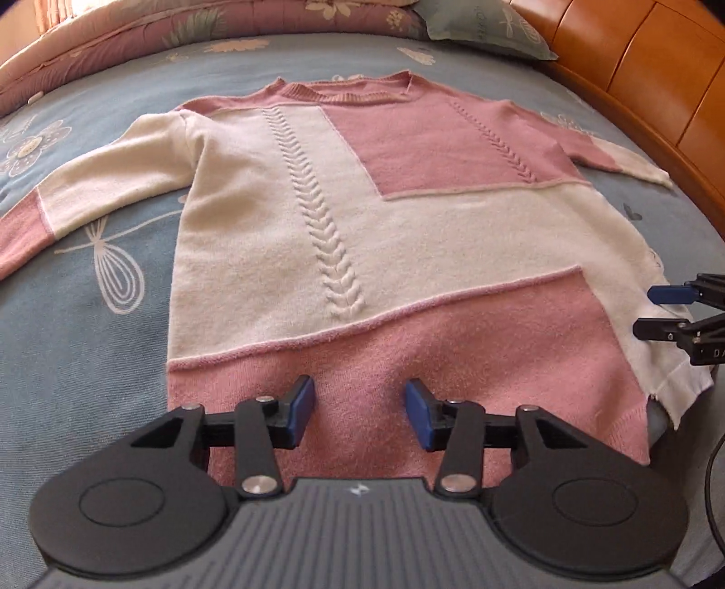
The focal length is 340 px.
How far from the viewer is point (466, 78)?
1.662 feet

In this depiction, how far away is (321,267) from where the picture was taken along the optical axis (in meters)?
0.20

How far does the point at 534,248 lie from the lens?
0.776 feet

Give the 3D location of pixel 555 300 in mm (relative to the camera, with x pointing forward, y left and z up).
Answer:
(210, -139, 4)

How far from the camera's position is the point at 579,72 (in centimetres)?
63.9

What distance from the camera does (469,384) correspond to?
169 mm

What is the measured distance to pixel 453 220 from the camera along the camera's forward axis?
0.24 metres

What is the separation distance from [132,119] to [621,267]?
1.884ft

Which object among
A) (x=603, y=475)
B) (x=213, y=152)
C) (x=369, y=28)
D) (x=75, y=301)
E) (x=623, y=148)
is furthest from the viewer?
(x=369, y=28)

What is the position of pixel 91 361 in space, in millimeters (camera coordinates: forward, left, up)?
(149, 155, -32)

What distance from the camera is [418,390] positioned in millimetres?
135

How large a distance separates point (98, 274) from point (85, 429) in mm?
106

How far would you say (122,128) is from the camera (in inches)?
11.52

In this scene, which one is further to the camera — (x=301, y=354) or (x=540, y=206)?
(x=540, y=206)

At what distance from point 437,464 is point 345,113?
34.8cm

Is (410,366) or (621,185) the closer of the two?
(410,366)

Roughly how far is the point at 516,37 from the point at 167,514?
1.11 meters

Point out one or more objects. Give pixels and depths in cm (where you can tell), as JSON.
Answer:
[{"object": "rolled floral quilt", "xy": [204, 27]}, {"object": "blue patterned bedspread", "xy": [91, 340], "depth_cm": 15.5}]
